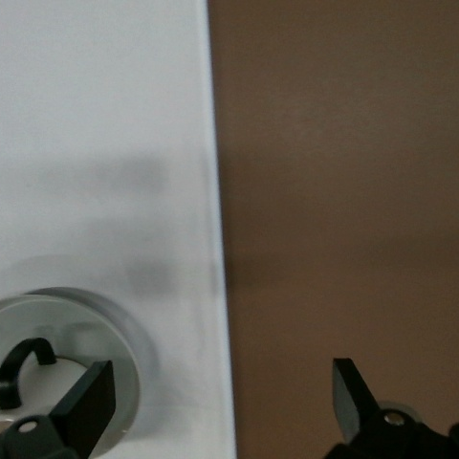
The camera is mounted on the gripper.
Q: Based on this wrist cam shot, is the handle located at (7, 382) left of where the TCP is now? Yes or no?
A: Yes
Q: Does the hand have to go higher or lower in its camera image to point at the handle located at (7, 382)?
A: Down
Q: What's the forward offset of the handle located at (7, 382) from the fingertips along the tool axis, in centimetres? A rough figure will do.
A: 12 cm
